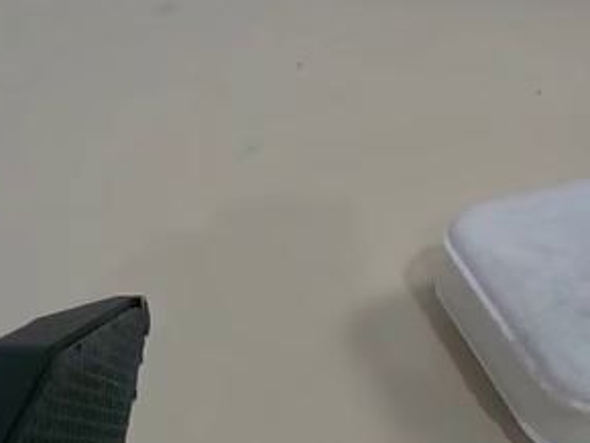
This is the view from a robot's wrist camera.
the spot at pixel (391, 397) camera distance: 211 mm.
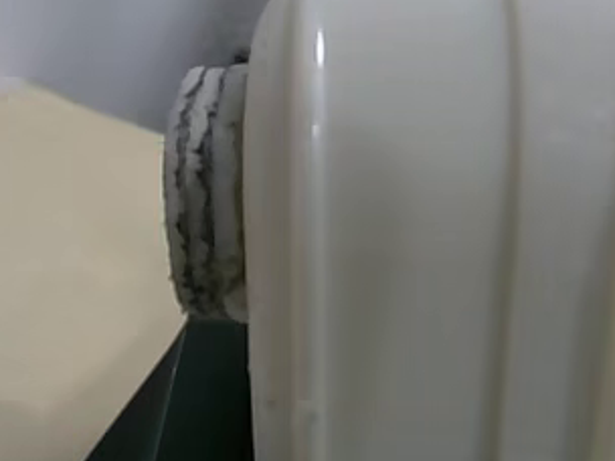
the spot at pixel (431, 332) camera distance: 59 mm.
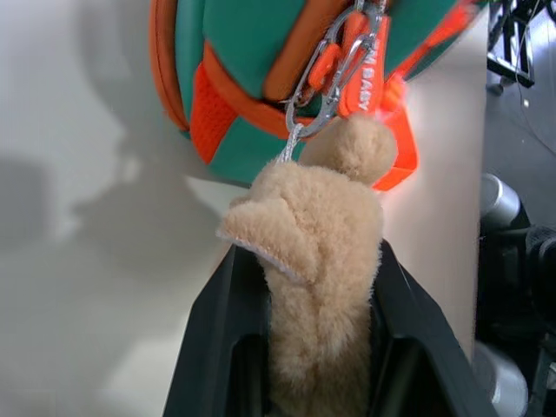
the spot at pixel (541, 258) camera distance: 360 mm.
